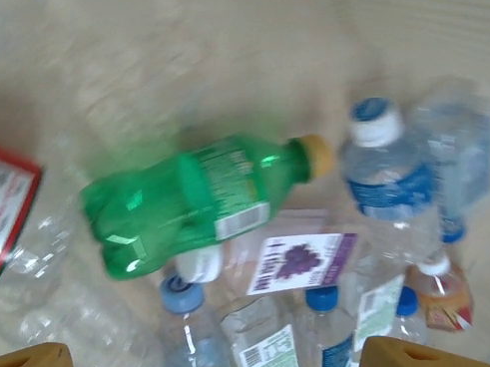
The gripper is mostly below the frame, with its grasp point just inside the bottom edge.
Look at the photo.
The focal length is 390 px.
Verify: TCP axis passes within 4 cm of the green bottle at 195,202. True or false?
True.
